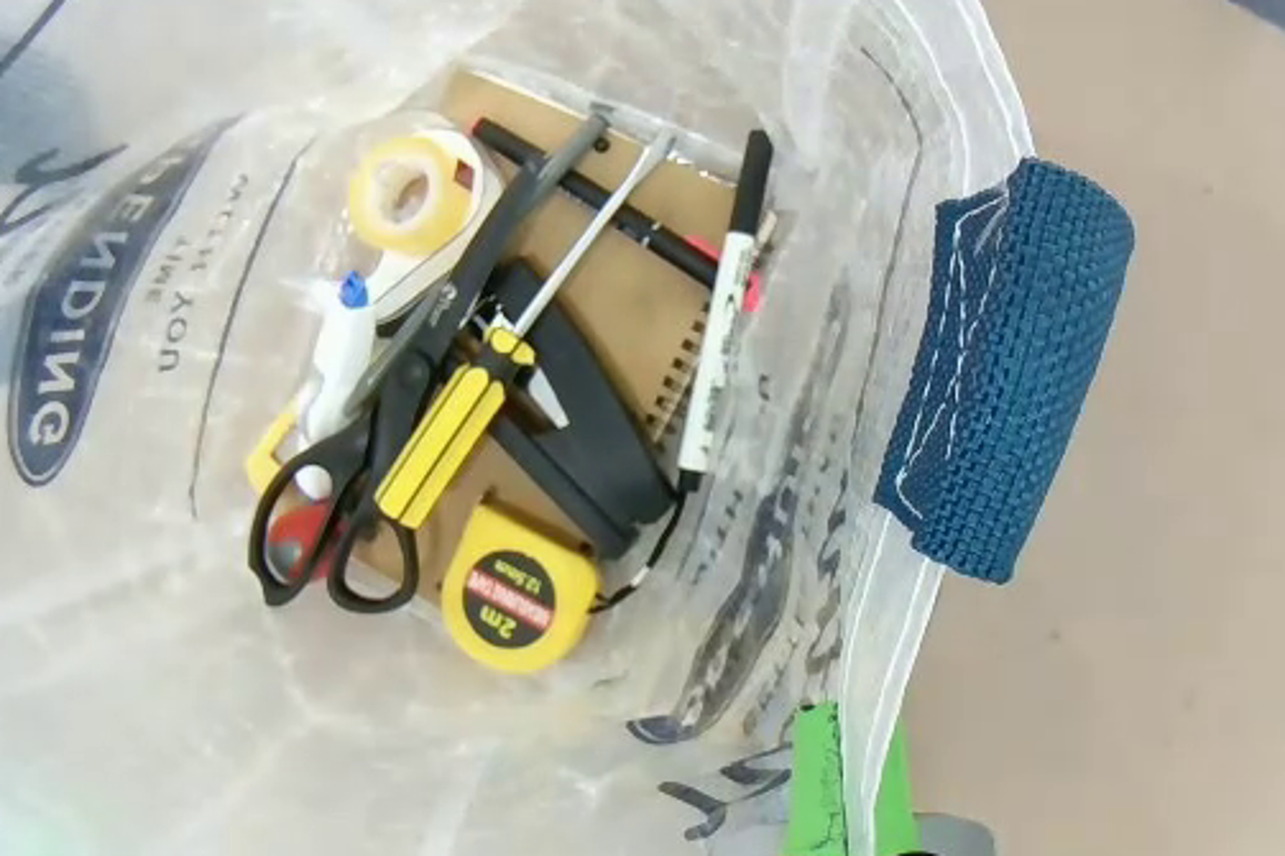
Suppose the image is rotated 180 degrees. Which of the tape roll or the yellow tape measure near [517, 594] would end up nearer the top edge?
The yellow tape measure
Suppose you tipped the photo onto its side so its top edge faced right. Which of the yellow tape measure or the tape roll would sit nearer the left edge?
The yellow tape measure
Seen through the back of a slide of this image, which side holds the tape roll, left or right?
Right
